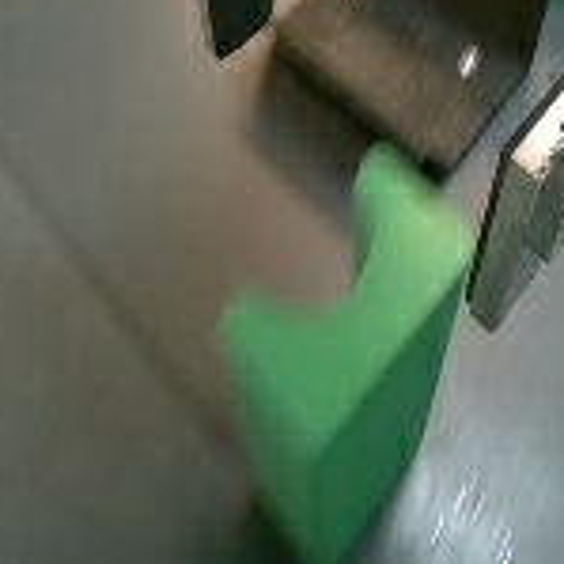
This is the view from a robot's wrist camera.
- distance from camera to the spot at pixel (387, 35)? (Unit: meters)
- 0.316 meters
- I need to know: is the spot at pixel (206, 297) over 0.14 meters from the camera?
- Yes
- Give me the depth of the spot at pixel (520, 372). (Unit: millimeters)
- 239 millimeters
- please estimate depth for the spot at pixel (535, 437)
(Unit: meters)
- 0.228 meters
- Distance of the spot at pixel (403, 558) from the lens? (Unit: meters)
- 0.214 meters
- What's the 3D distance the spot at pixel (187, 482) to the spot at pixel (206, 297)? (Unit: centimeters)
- 7.6 centimeters
